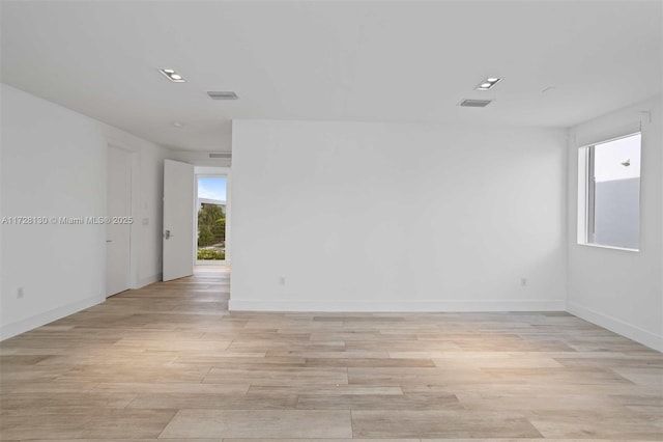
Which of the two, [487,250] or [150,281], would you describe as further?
[150,281]

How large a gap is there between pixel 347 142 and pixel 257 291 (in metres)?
2.34

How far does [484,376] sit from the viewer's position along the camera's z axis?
2.93 metres

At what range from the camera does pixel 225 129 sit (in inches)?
213

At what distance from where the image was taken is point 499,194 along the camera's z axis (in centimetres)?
500

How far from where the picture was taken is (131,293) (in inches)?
232

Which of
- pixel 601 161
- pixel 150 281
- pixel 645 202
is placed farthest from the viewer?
pixel 150 281

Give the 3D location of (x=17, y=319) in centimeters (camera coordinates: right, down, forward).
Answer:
(-324, 101, 376)

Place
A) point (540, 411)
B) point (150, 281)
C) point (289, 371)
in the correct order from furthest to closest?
point (150, 281)
point (289, 371)
point (540, 411)

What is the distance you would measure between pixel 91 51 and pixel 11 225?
85.7 inches

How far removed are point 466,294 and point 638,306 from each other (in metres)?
1.80

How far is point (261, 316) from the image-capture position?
181 inches

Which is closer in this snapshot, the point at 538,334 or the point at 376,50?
the point at 376,50

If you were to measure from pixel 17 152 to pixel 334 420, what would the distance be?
408 centimetres

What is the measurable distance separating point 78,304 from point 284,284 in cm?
265

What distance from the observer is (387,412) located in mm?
2387

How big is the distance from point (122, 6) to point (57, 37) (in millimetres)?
771

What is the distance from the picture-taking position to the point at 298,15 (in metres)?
2.26

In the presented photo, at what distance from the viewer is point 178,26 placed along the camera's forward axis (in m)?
2.40

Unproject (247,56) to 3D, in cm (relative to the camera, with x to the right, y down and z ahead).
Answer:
(-66, -129, 286)

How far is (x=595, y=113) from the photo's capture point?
4254 millimetres

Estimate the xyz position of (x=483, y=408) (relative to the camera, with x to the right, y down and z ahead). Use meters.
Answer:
(1.02, 1.25, 2.44)

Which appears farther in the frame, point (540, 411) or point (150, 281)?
point (150, 281)
